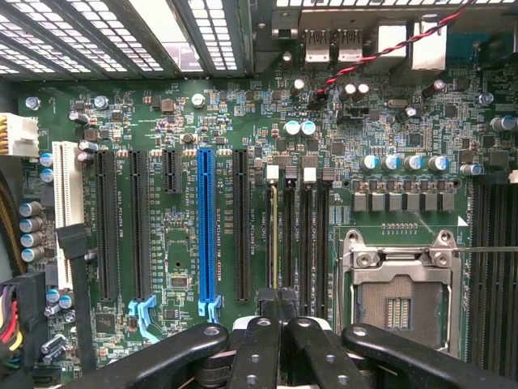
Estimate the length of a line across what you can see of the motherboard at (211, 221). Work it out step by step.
Actual size ≈ 27.0 cm
Opposite edges: (38, 232), (472, 207)
Apparent size = sqrt((472 - 38)^2 + (232 - 207)^2) = 435 px
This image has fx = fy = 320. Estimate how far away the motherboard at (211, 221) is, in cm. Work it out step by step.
Depth = focal length * actual size / apparent size = 320 * 27.0 / 435 = 19.9 cm
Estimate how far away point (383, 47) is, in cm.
16.1
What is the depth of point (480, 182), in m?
0.186
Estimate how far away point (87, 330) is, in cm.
19.6
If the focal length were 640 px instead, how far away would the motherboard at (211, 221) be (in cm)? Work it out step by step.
Depth = focal length * actual size / apparent size = 640 * 27.0 / 435 = 39.7 cm
